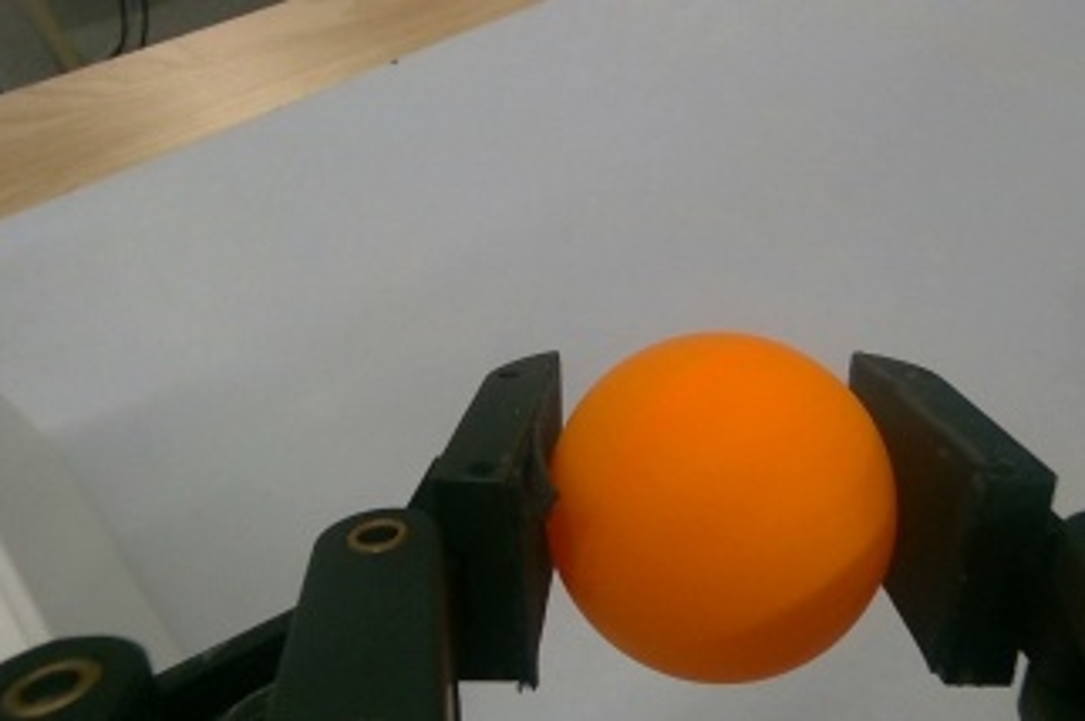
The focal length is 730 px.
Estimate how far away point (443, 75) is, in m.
0.346
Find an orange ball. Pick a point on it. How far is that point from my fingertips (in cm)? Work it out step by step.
Where the fingertips would meet: pixel (695, 417), depth ≈ 11.2 cm
Orange ball: pixel (726, 507), depth ≈ 7.9 cm
Forward = object depth − fingertip depth = 7.9 − 11.2 = -3.3 cm
Right of the fingertips ≈ 0.0 cm
Down from the fingertips ≈ 0.9 cm
Distance = √(forward² + right² + down²) = √((-3.3)² + 0.0² + 0.9²) = 3.4 cm
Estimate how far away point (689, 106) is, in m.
0.351
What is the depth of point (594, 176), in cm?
32.0
